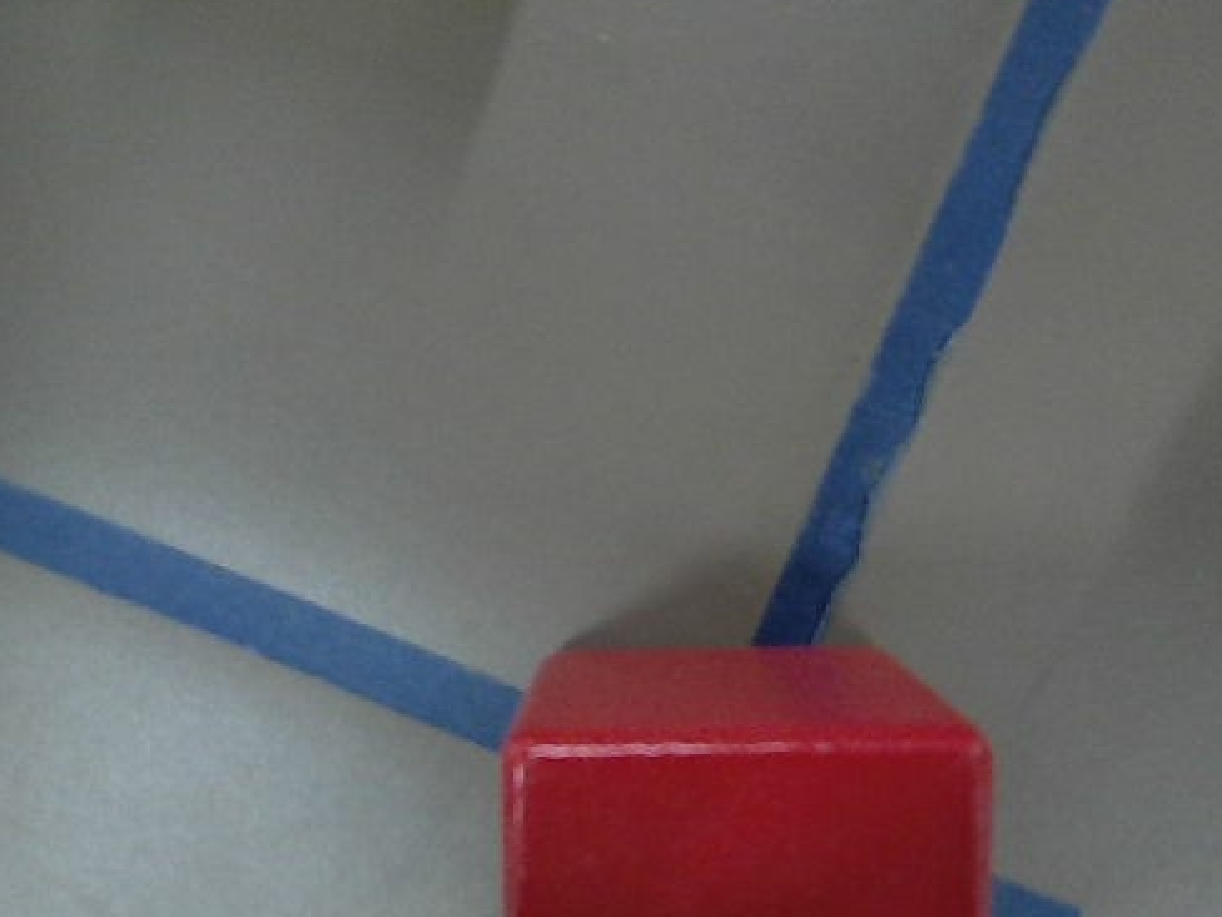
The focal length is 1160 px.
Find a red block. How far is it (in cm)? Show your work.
Position in the image: (744, 833)
Edges: (507, 906), (987, 906)
Apparent size = 987 - 507 = 480 px
True size: about 4.8 cm
Distance from the camera = focal length * true size / apparent size = 1160 * 4.8 / 480 = 11.6 cm
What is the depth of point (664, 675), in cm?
14.6
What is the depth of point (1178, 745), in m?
0.164
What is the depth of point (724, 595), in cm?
16.4
